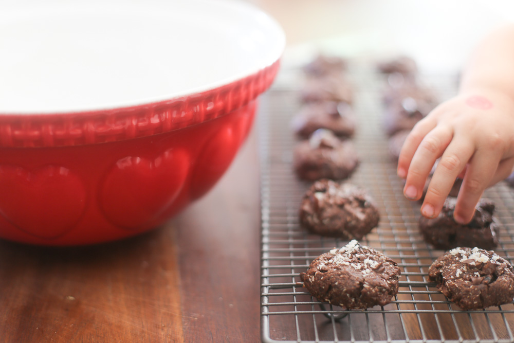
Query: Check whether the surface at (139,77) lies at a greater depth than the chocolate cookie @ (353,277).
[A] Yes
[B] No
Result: [A]
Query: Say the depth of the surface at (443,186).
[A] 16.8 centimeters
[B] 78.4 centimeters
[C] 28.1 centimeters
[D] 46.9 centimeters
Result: [D]
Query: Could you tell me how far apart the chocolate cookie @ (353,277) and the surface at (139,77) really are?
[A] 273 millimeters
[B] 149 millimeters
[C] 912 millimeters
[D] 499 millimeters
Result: [A]
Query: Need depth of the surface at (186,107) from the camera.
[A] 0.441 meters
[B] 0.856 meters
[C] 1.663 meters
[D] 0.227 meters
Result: [A]
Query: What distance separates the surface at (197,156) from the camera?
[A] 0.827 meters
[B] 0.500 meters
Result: [B]
